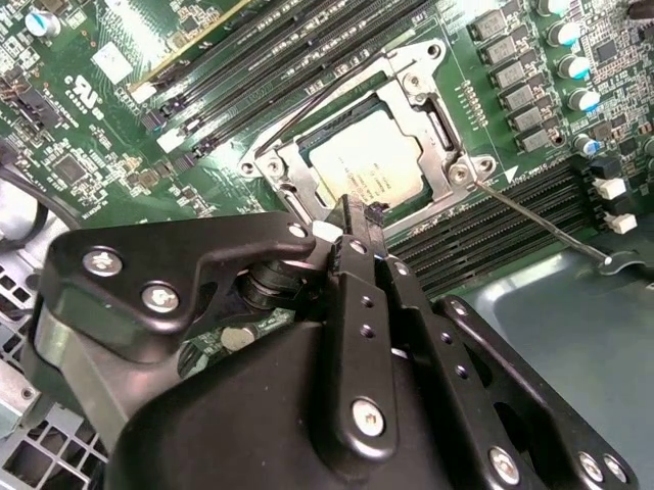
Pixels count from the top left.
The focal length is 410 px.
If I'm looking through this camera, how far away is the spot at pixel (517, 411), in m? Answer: Roughly 0.096 meters.
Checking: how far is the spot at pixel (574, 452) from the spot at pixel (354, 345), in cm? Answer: Roughly 4.9 centimeters.
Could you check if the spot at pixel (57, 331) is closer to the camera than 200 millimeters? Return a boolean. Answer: True
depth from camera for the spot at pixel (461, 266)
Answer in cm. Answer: Roughly 20.9 centimeters.
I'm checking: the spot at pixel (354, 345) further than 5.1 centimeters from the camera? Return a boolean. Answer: True
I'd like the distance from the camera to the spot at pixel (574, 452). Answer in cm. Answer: Roughly 7.9 centimeters.
